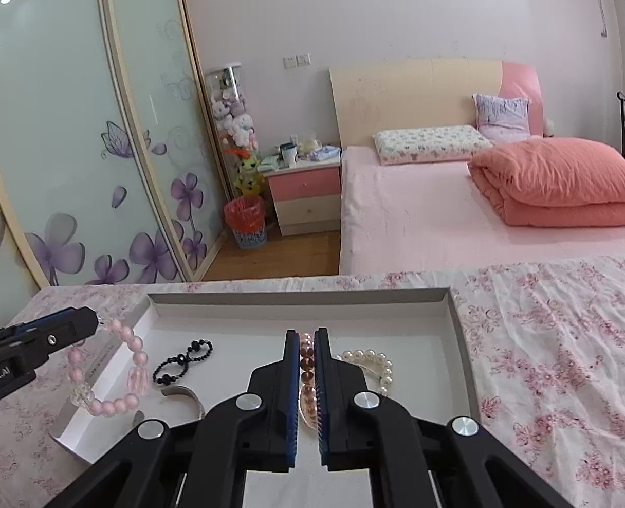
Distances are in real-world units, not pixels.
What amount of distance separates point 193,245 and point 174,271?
24.3cm

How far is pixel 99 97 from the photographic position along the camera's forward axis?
1047mm

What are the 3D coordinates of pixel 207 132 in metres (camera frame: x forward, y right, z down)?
(2.041, -0.738, -0.861)

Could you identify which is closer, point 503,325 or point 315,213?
point 503,325

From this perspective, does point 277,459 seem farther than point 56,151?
No

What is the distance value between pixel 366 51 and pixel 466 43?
70.5 cm

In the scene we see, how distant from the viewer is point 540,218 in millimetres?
884

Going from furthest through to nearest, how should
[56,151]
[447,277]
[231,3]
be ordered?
[231,3]
[56,151]
[447,277]

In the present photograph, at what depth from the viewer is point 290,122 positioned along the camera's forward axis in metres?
2.044

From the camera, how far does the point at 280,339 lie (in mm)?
290

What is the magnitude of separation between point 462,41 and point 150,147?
80.31 inches

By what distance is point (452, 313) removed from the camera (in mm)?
248

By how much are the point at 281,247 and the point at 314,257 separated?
264 mm

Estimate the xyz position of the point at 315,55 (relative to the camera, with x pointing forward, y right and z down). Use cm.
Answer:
(179.2, 2.7, -130.0)

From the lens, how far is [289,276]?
1.706 m

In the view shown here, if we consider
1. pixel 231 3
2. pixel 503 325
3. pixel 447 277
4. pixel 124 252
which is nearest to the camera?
pixel 503 325

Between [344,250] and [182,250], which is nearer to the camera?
[344,250]

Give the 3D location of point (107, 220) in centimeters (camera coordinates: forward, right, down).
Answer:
(114.3, -87.0, -14.7)

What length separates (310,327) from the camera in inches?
11.53

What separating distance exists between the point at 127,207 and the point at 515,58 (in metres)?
2.572

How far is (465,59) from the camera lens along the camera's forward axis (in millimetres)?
1621

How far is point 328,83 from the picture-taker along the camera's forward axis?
1881mm

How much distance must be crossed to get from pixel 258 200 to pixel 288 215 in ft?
0.744
